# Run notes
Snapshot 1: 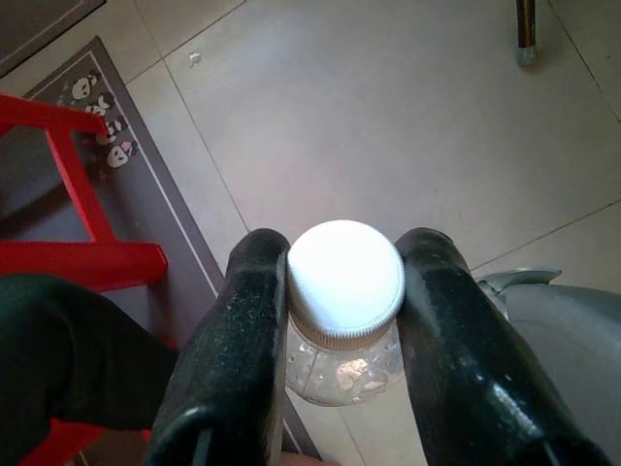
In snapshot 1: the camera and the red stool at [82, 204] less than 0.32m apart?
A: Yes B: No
B
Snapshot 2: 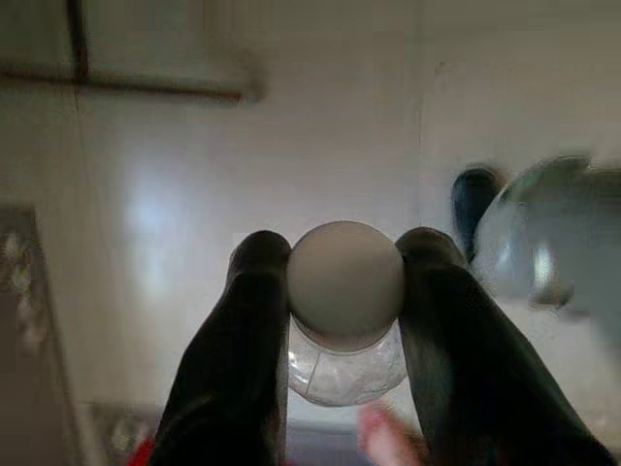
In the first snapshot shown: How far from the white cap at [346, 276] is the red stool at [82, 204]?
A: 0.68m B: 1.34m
A
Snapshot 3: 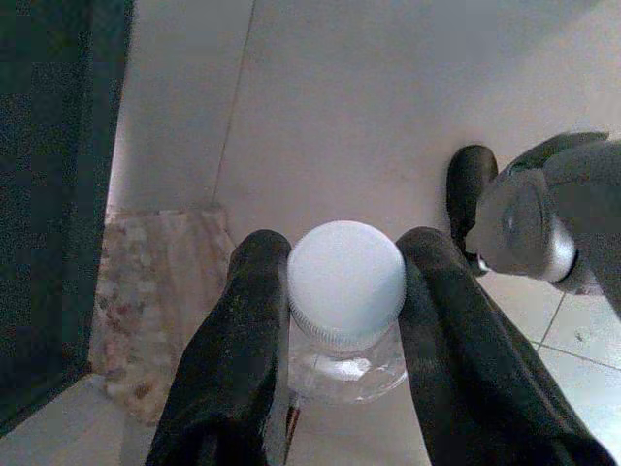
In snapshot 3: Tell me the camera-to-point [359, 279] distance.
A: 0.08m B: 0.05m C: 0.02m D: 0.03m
A
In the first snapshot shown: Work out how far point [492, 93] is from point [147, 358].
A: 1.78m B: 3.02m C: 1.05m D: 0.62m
D
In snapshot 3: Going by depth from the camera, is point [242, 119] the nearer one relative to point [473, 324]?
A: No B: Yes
A
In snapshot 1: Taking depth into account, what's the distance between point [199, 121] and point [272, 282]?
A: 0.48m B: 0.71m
B
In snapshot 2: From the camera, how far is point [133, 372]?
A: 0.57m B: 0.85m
B
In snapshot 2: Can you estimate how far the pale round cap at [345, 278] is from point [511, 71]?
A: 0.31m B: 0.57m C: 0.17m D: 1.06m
B
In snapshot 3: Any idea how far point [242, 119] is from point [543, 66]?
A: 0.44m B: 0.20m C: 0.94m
A
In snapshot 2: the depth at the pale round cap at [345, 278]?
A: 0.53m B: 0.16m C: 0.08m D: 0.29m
C
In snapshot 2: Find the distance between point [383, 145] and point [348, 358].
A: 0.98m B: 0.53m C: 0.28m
B
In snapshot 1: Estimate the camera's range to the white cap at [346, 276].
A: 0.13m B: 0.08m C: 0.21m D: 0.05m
B
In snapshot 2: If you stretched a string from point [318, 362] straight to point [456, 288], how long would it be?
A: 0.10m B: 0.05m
B
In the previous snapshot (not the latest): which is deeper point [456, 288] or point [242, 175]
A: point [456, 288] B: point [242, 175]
B
